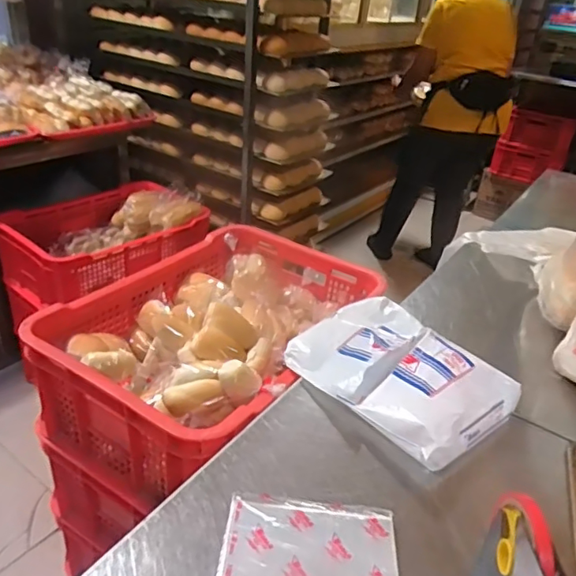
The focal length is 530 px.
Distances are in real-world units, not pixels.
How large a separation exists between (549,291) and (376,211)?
1918 millimetres

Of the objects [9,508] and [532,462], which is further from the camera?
[9,508]

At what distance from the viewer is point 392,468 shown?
0.59 m

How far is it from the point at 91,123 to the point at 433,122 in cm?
124.3

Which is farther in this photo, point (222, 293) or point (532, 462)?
point (222, 293)

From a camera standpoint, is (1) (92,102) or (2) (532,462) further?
(1) (92,102)

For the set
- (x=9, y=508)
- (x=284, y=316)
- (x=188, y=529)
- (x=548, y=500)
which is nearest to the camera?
(x=188, y=529)

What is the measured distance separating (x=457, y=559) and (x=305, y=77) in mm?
1412

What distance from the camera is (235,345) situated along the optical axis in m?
0.76

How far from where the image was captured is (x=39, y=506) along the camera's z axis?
1243mm

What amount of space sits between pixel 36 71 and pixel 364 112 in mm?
1478

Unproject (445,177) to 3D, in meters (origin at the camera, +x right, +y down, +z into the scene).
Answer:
(0.672, -0.470, 2.278)

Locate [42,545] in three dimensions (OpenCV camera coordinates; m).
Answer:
(-0.545, 0.571, 1.182)

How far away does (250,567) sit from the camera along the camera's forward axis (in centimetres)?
45.8

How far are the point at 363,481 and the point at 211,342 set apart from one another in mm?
291

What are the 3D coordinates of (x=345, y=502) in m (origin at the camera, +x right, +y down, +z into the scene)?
(0.058, 0.216, 0.537)

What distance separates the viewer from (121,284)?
2.885ft

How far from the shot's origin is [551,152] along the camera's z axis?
255.7 centimetres

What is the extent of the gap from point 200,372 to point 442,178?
1.88 meters

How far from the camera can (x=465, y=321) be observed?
84.6 cm

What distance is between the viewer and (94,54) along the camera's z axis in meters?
1.92

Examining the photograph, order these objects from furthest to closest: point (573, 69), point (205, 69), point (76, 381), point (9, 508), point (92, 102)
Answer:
point (573, 69), point (205, 69), point (92, 102), point (9, 508), point (76, 381)

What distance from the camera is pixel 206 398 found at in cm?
66.8
